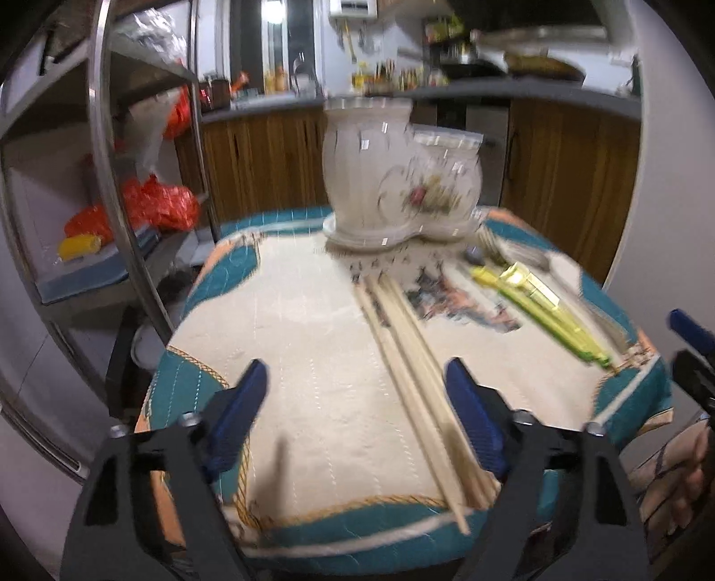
Question: Camera distance of pixel (x=361, y=82)?
a) 103 cm b) 155 cm c) 68 cm d) 45 cm
Answer: b)

Question: camera to pixel (x=218, y=427) distance pls
a) 14 cm b) 28 cm c) 7 cm d) 57 cm
Answer: c)

Question: How far is pixel (x=394, y=188) from where the picture was taken?
a) 88 cm b) 45 cm c) 23 cm d) 171 cm
Answer: c)

Question: Estimate depth: pixel (x=522, y=377).
a) 7 cm b) 64 cm c) 15 cm d) 31 cm
Answer: c)

